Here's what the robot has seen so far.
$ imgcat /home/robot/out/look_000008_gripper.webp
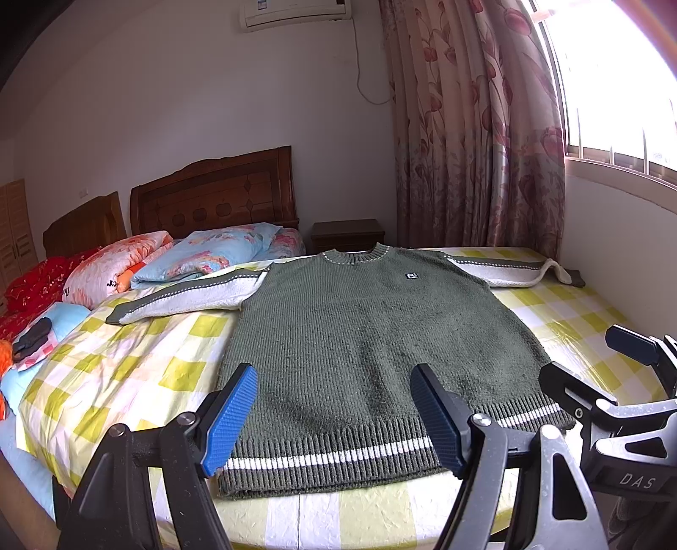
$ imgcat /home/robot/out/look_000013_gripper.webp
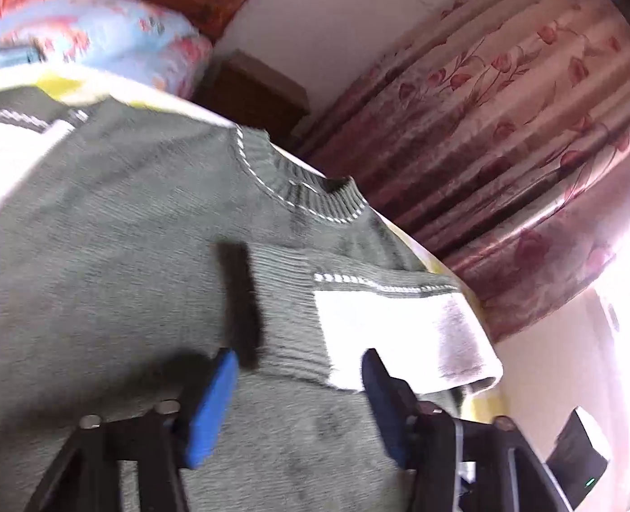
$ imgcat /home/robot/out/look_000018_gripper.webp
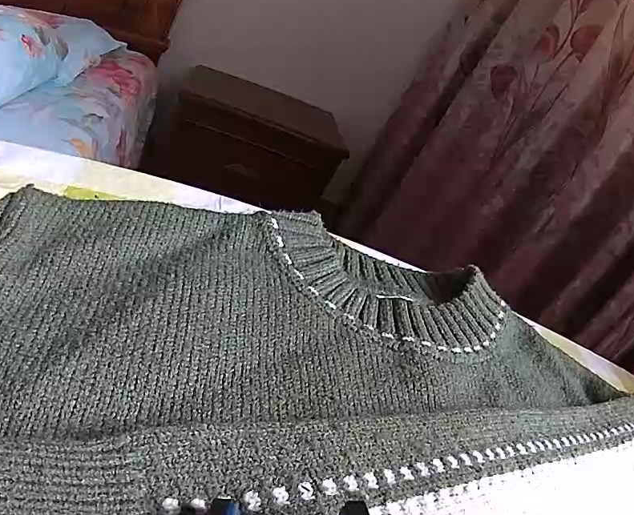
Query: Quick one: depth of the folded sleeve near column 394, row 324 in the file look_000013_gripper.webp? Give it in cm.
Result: 23.8 cm.
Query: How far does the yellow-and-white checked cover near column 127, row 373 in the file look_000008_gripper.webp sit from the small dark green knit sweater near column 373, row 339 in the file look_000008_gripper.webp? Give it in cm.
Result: 35.2 cm.
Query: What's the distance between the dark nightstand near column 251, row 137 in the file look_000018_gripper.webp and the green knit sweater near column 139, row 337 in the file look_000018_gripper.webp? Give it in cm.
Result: 117.9 cm.
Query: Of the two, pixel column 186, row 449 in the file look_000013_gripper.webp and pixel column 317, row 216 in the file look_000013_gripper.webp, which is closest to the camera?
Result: Pixel column 186, row 449 in the file look_000013_gripper.webp.
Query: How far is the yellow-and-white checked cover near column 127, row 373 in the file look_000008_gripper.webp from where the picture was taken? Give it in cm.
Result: 27.4 cm.
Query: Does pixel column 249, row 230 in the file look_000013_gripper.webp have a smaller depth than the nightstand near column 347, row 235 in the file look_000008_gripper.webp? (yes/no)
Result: Yes.
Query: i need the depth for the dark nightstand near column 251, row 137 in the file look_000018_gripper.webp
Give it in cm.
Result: 127.1 cm.
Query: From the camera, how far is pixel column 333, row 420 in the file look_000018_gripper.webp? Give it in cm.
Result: 15.6 cm.
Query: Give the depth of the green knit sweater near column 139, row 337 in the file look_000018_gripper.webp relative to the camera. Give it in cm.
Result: 15.0 cm.
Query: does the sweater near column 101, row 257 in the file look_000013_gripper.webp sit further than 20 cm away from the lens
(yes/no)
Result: No.
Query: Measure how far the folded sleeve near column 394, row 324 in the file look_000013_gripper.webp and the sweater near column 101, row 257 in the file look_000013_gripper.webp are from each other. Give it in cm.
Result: 22.7 cm.
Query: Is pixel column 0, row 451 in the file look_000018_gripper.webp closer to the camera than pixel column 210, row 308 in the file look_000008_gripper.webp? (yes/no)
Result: Yes.
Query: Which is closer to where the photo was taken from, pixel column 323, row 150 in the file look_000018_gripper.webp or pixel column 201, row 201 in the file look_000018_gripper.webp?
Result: Pixel column 201, row 201 in the file look_000018_gripper.webp.
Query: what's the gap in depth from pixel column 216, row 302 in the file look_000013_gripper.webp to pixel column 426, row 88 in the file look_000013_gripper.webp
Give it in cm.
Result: 72.8 cm.
